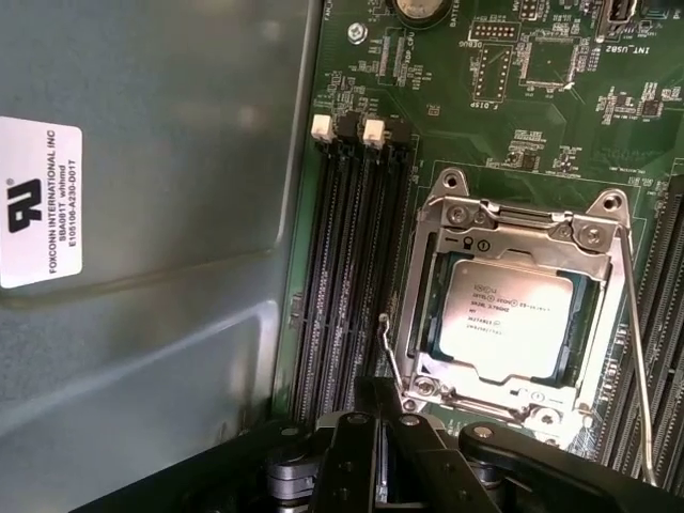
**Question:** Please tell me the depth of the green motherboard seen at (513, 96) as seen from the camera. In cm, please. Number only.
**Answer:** 15.2

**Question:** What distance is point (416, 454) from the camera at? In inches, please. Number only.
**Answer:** 3.8

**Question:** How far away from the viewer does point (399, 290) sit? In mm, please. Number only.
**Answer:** 171

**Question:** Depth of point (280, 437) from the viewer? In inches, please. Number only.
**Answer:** 4.0

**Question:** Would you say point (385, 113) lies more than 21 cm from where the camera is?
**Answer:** No

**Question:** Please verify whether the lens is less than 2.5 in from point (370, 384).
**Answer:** No

